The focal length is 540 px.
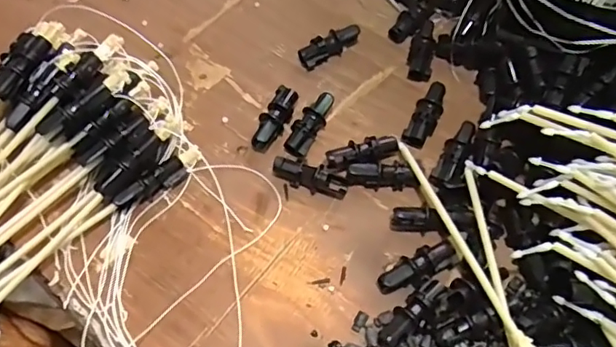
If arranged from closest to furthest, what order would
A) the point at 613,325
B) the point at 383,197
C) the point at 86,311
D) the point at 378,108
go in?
the point at 613,325 → the point at 86,311 → the point at 383,197 → the point at 378,108

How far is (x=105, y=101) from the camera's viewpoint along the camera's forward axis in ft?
1.50

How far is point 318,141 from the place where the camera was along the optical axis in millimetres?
501

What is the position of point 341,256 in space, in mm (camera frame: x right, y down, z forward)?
(28, 69, 448)

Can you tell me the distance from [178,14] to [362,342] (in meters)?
0.39

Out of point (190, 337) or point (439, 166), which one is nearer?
point (190, 337)

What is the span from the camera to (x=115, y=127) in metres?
0.46

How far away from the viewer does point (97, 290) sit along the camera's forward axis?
0.43m

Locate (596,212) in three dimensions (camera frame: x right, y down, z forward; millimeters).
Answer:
(205, 28, 383)

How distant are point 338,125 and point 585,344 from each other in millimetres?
272

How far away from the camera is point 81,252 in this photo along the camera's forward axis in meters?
0.45

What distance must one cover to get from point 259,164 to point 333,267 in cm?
11.8

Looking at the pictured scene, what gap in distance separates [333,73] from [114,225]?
0.837ft

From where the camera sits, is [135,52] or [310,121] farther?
[135,52]

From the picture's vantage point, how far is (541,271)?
41.3cm

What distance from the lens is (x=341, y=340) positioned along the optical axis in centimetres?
40.9

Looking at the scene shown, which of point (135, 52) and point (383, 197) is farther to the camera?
point (135, 52)

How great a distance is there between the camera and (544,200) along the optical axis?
405 mm

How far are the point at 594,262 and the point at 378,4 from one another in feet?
1.13

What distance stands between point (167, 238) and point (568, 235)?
1.033 ft

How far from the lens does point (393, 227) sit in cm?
45.6

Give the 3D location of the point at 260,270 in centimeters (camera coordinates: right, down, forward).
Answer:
(-3.9, 7.9, 44.0)

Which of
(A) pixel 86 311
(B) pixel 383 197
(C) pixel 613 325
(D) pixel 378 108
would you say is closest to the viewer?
(C) pixel 613 325
